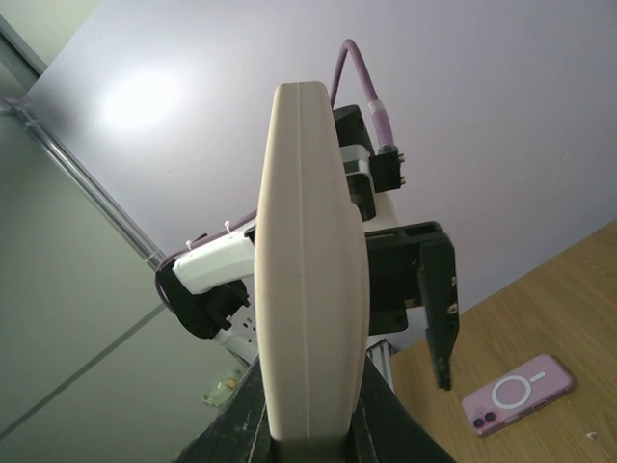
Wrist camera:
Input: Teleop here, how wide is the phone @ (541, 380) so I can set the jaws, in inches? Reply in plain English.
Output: The width across the phone @ (541, 380) works out to 2.5 in.
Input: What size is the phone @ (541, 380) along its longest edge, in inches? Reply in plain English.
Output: Judging from the image, the phone @ (541, 380) is about 5.8 in long.
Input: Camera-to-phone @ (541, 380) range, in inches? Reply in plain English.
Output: In camera coordinates, the phone @ (541, 380) has a depth of 20.2 in.
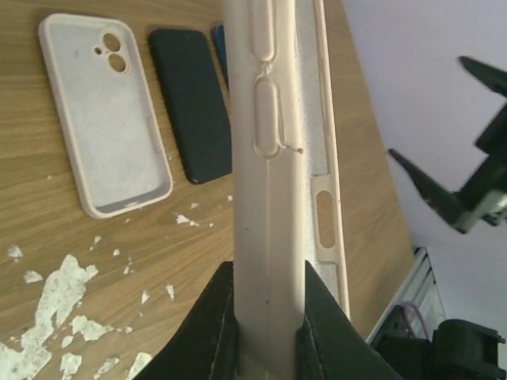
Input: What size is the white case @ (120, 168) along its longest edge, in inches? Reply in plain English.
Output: Judging from the image, the white case @ (120, 168) is about 6.0 in long.
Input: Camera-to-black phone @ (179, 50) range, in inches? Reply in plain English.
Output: In camera coordinates, the black phone @ (179, 50) has a depth of 14.8 in.
